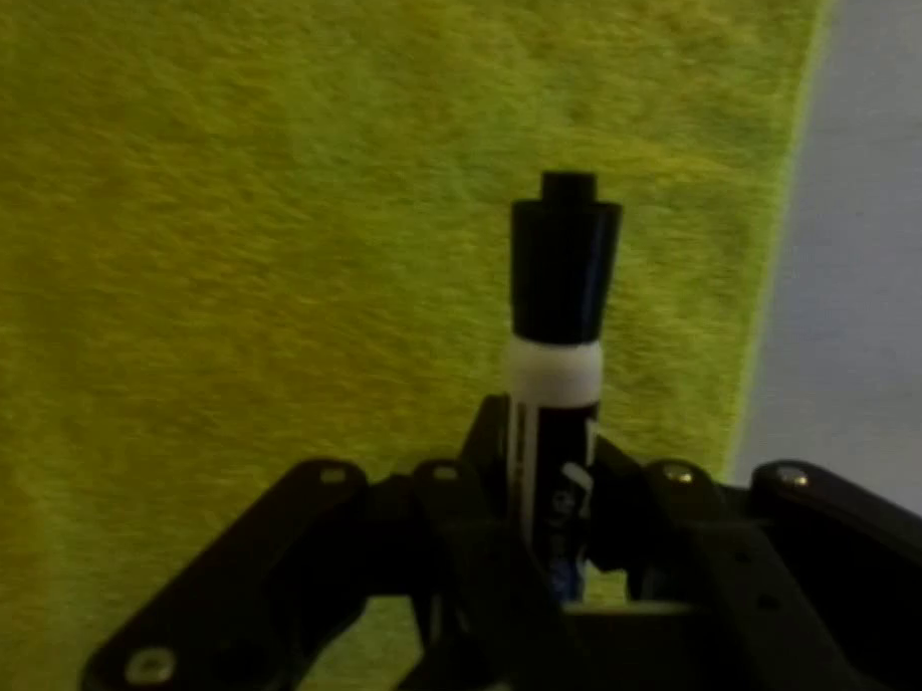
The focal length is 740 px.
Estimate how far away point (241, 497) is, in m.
0.185
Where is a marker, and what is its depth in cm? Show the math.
Pixel: (566, 222)
Endpoints: (508, 380), (600, 389)
Apparent size = √((600 − 508)² + (389 − 380)²) = 92 px
Real size ≈ 1.5 cm
Distance = focal length × real size / apparent size = 740 × 1.5 / 92 = 12.1 cm
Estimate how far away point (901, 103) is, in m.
0.171
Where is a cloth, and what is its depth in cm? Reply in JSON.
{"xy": [129, 192], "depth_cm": 17.2}
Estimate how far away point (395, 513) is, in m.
0.123
